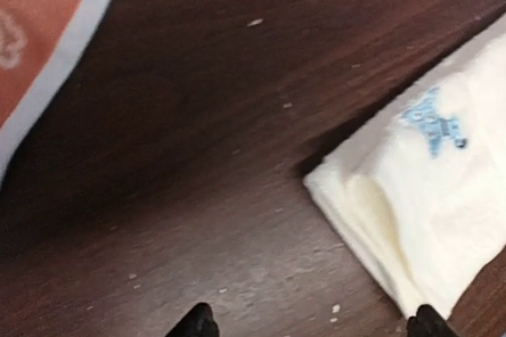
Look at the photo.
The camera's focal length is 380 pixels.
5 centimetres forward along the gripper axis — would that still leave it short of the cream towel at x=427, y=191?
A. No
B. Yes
B

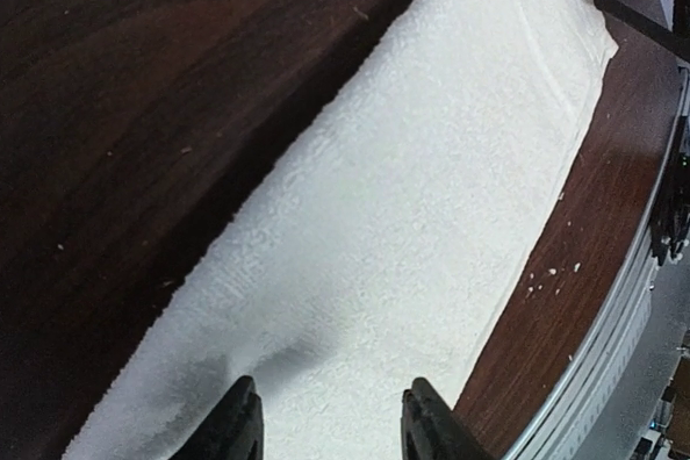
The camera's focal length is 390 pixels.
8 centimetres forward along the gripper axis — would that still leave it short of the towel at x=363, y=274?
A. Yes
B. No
B

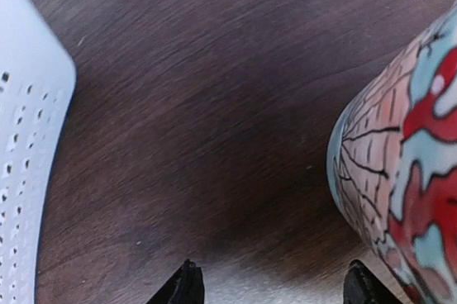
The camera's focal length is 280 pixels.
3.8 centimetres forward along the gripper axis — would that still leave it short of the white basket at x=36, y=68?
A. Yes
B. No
B

